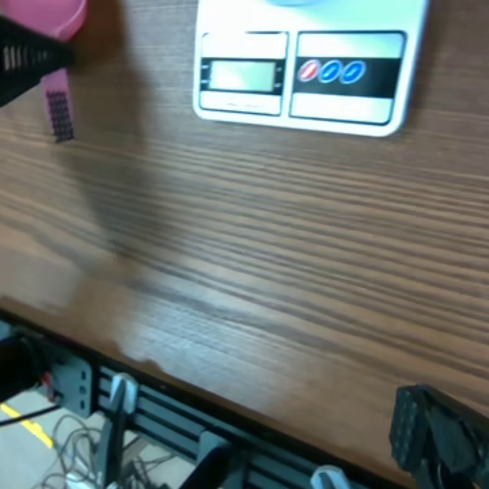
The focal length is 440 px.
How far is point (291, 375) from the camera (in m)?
0.359
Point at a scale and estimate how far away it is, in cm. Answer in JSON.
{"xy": [304, 61], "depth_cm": 29.2}
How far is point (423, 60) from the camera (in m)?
0.274
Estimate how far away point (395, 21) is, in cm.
25.9
